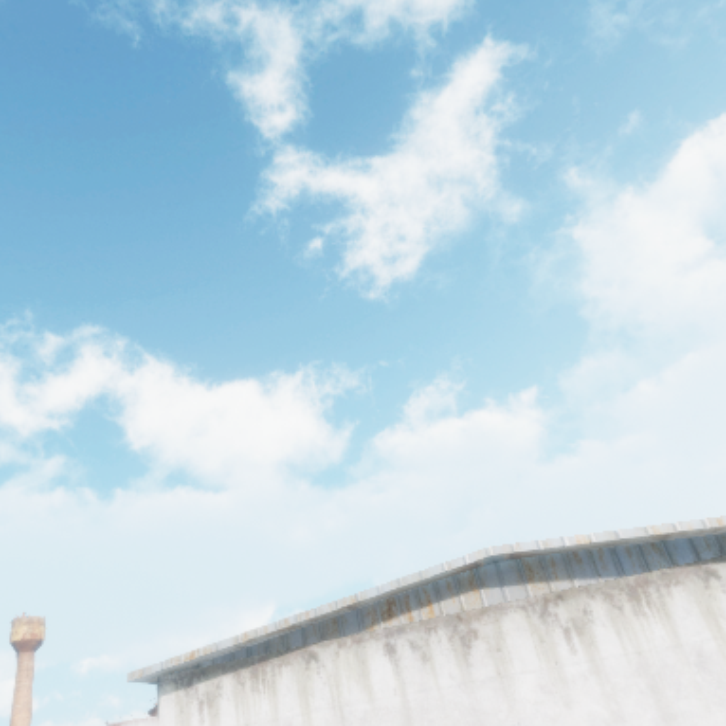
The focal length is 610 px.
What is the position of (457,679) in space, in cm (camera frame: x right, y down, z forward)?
(181, 643, 1185)

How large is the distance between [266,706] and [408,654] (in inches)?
131

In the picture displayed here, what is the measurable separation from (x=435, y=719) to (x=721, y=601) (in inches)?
226

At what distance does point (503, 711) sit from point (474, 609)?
1.89 metres

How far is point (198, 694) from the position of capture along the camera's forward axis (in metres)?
12.9

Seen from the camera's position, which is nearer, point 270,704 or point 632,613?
point 632,613

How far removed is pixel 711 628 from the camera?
37.1ft

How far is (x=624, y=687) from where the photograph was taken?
36.6 feet

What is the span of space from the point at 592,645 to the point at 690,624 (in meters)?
1.75

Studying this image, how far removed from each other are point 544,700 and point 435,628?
2.35 metres

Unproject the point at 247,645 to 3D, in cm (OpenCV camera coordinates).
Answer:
(-267, 654, 1308)

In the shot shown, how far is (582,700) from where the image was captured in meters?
11.2

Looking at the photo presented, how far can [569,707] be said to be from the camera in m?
11.2

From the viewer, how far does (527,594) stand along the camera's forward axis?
12326 mm

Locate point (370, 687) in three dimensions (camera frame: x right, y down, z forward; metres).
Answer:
(0.10, 6.86, 12.16)

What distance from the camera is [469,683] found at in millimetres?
11774

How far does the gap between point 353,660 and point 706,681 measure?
6.45m

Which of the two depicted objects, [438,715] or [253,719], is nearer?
[438,715]

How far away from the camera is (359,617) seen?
1292 centimetres

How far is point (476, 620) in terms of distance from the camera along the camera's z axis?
1231cm

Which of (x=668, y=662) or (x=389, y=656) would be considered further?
(x=389, y=656)
